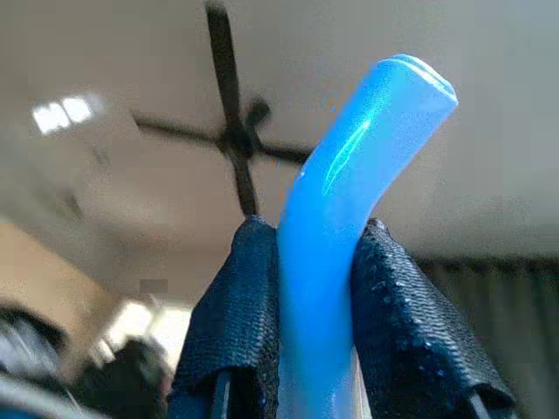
| the blue handle at pixel <350, 201> distance from lens | 8 cm. |
| Distance (point <362, 271>, point <268, 275>) | 2 cm. |
| point <339, 219> depth estimate | 8 cm. |
| depth to point <406, 104> | 8 cm. |
